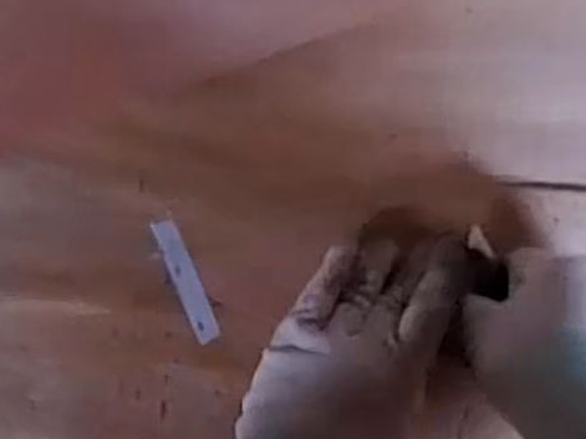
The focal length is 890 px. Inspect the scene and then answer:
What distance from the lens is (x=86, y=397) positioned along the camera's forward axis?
18.38 inches

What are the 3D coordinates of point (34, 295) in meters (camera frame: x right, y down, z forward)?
(-0.145, 0.042, 0.476)

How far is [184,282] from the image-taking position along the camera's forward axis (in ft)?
1.598

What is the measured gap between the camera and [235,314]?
0.486 metres

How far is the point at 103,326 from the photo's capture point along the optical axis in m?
0.478

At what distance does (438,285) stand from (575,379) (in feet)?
0.274

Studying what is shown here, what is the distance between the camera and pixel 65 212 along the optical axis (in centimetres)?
48.9

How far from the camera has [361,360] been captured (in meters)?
0.431

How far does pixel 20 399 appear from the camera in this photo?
462mm

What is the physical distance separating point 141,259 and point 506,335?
0.198 m

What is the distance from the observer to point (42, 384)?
18.34 inches

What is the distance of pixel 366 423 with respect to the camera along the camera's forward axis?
0.423 meters

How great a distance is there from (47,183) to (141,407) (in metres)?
0.137

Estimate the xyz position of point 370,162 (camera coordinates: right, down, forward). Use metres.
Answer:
(0.041, -0.031, 0.513)

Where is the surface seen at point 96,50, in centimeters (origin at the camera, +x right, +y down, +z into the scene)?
(-11.7, -9.8, 51.5)
